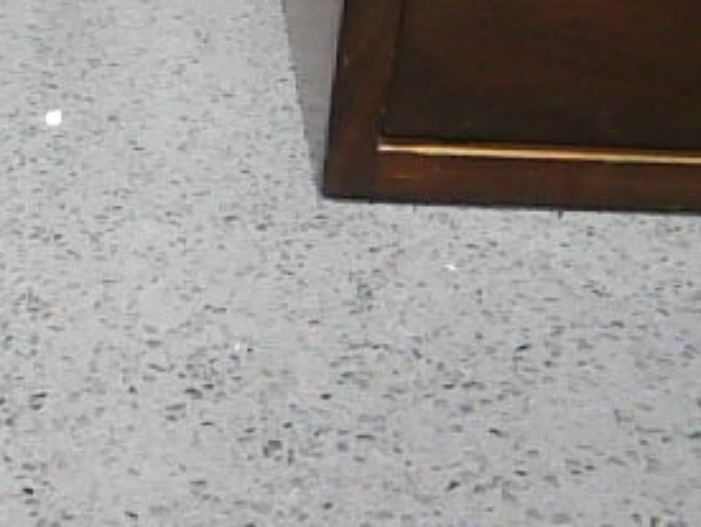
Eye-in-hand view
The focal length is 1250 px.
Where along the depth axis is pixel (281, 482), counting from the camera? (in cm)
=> Estimated at 21.1 centimeters.
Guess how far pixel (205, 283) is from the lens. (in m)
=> About 0.257 meters.
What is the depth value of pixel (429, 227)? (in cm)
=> Maybe 28.5 centimeters.
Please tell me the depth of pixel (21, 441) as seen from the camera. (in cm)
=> 21.1 centimeters from the camera.
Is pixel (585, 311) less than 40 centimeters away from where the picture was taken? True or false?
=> True.
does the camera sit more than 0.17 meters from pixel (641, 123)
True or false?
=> True.
